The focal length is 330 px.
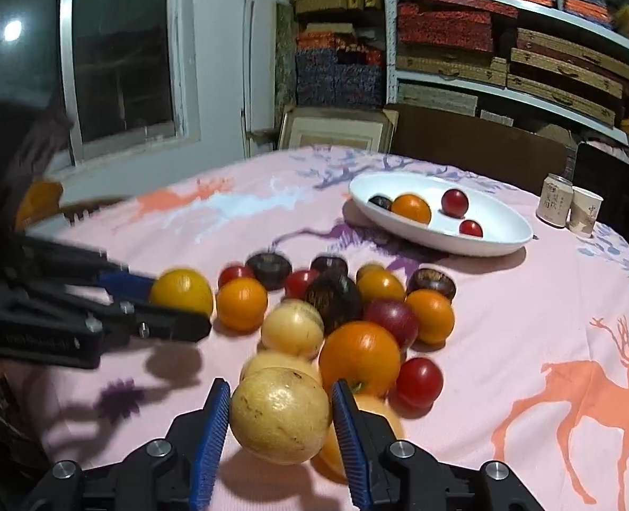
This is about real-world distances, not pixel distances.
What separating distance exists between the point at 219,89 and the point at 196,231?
1.394m

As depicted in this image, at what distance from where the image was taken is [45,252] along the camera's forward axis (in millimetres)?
140

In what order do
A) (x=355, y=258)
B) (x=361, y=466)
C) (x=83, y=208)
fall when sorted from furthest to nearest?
(x=83, y=208), (x=355, y=258), (x=361, y=466)

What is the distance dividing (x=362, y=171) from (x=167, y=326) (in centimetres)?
56.9

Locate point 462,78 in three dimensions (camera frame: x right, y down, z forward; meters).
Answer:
(0.679, -0.824, 1.217)

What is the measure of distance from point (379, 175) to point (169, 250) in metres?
0.332

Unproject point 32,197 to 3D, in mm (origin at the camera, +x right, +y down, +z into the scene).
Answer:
(-777, -203, 654)

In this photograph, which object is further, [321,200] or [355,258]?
[321,200]

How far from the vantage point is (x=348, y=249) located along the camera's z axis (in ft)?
1.130

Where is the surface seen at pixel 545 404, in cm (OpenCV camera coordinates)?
(15.7, 8.9, 15.9)

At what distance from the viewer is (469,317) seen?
24.7 centimetres

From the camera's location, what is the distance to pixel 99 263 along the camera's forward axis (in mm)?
166

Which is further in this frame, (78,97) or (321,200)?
(78,97)

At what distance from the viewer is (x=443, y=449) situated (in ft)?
0.460

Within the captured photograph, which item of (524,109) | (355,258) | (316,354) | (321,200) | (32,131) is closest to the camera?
(32,131)

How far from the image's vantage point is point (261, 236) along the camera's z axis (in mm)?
363

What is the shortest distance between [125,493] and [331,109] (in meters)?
1.790

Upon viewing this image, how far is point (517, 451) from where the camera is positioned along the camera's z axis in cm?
13.2

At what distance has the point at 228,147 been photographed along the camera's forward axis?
161.7 cm

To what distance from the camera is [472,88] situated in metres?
1.216

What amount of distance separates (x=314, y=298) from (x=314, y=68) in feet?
6.062

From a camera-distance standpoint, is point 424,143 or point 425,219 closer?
point 425,219

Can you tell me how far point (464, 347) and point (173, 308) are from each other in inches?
7.75
